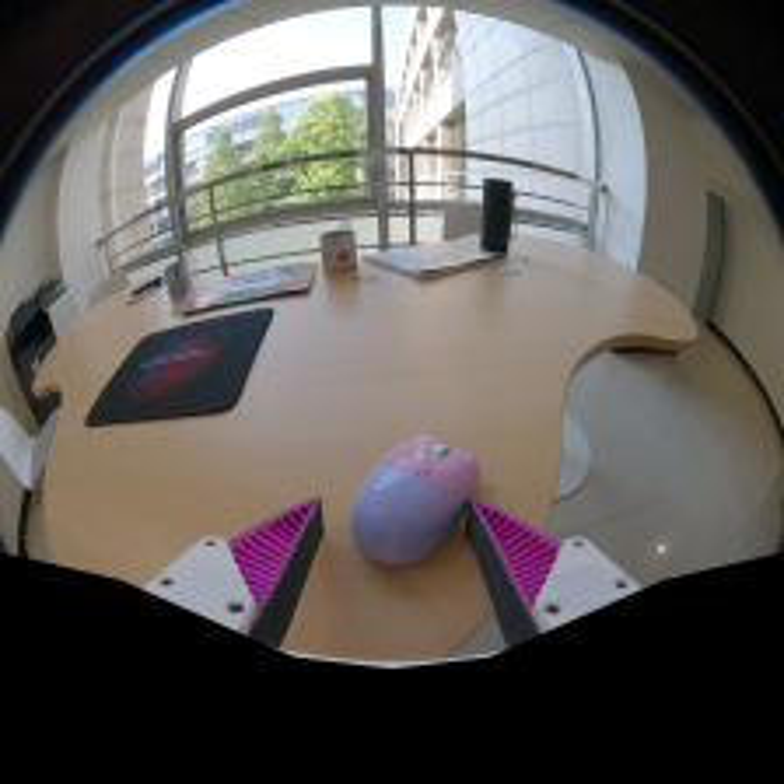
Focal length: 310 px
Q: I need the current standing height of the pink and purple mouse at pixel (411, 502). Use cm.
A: 4.1 cm
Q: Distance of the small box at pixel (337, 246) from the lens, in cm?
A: 54.4 cm
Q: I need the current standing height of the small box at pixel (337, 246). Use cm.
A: 8.2 cm
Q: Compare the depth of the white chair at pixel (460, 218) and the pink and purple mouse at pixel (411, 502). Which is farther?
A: the white chair
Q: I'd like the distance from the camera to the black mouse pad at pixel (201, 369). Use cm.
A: 34.2 cm
